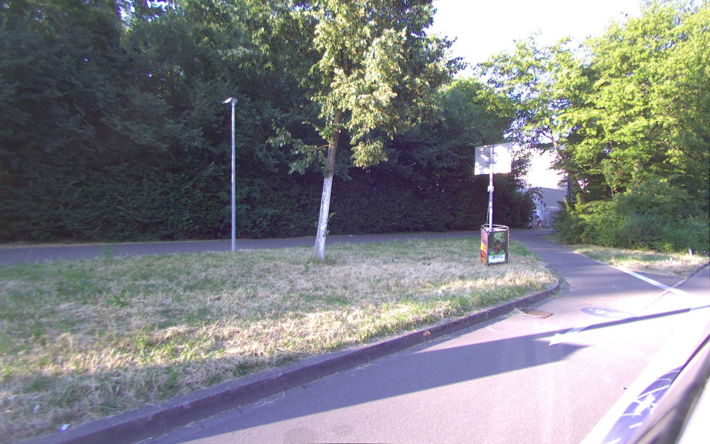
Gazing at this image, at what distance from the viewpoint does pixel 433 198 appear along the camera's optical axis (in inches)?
985

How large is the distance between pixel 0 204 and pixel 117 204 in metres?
3.24

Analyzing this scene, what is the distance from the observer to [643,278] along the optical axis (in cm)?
907

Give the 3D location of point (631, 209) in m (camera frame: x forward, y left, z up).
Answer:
(15.78, -12.06, 0.35)

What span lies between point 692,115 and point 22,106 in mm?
26216

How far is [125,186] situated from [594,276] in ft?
50.3

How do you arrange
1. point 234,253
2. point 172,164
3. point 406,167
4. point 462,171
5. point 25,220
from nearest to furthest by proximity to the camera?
point 234,253 < point 25,220 < point 172,164 < point 406,167 < point 462,171

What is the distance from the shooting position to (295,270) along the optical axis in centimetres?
770

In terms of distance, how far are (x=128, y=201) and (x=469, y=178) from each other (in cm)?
2191

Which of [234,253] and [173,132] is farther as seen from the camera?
[173,132]

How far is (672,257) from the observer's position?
11955 millimetres

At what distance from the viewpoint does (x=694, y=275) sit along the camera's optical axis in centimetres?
946

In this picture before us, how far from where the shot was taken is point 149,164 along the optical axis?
46.0 feet

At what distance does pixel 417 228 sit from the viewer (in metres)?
25.8

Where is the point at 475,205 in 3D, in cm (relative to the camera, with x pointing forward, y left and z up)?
(2844, -971, 88)

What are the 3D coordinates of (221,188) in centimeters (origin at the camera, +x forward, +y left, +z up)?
(1572, 552, 121)

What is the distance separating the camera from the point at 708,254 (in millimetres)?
13311

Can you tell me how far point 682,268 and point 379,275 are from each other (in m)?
9.05

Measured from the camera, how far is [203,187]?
1533 cm

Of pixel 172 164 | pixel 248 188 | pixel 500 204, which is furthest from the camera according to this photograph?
pixel 500 204

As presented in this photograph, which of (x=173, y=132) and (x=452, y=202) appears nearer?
(x=173, y=132)

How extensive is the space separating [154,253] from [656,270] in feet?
45.5

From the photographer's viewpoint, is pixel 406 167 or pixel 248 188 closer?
pixel 248 188
